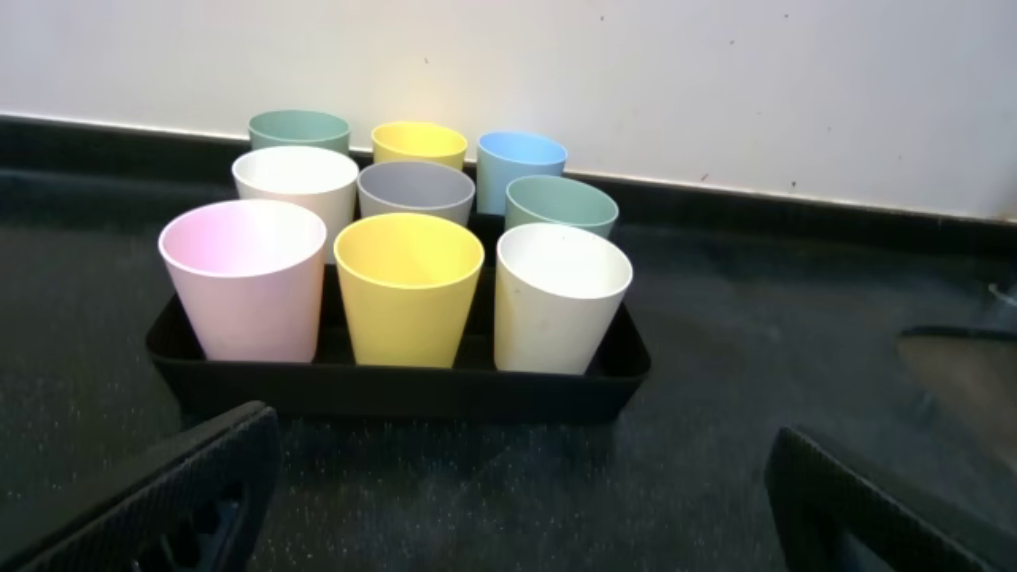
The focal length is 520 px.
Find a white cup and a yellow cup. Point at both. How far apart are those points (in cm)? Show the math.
White cup: at (560, 299), depth: about 26.0 cm
Yellow cup: at (409, 289), depth: about 24.1 cm
Difference in the image plane: about 7.3 cm
Depth difference = 26.0 - 24.1 = 1.9 cm
Distance = sqrt(difference in the image plane^2 + depth difference^2) = sqrt(7.3^2 + 1.9^2) = 7.5 cm
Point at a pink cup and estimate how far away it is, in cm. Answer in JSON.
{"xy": [243, 283], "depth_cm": 23.2}
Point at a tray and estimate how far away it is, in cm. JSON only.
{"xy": [399, 391], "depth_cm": 27.4}
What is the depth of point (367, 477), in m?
0.257
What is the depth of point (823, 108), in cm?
53.1
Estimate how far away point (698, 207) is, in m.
0.562
